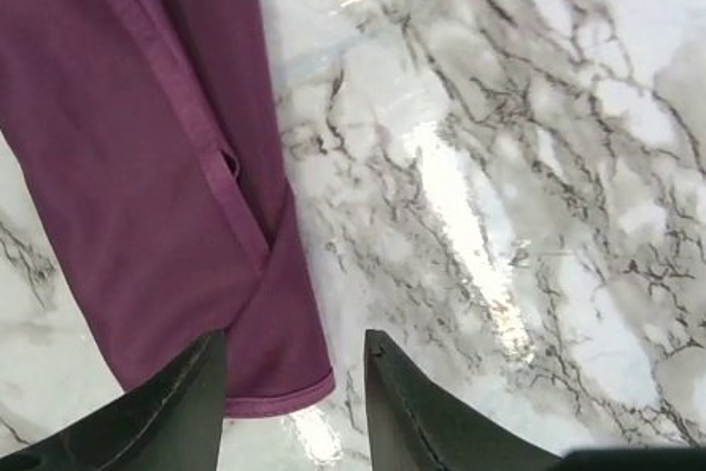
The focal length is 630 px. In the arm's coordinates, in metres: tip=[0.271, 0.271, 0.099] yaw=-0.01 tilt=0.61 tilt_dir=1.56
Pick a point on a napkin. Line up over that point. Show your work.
Napkin: at (124, 116)
Where the gripper would land: (301, 267)
Offset right in the image ≈ -0.056 m
Offset up in the image ≈ 0.051 m
Image right, in the arm's axes = (cos(yaw), sin(yaw)) = (cos(-0.01), sin(-0.01)) = (1.000, -0.010)
Image up, in the arm's axes = (-sin(yaw), cos(yaw)) = (0.010, 1.000)
Move = offset right × image right + offset up × image up = -0.056 × (1.000, -0.010) + 0.051 × (0.010, 1.000) = (-0.055, 0.052) m
New position = tip + move = (0.271, 0.271) + (-0.055, 0.052) = (0.216, 0.323) m
Distance to move = √((-0.055)² + 0.052²) = 0.076 m
Lined up before moving (within 0.02 m)? 0.076 ≥ 0.02, so no
